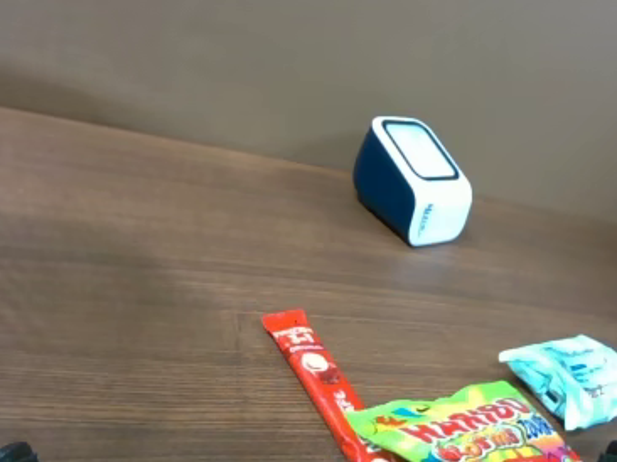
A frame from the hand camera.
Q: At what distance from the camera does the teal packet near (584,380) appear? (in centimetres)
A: That's 39.5 cm.
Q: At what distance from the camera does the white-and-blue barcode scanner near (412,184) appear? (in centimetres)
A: That's 51.9 cm.
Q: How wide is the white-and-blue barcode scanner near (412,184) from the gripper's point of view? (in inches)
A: 5.4 in, roughly.
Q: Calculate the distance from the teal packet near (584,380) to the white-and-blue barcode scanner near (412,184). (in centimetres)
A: I'd say 23.0 cm.
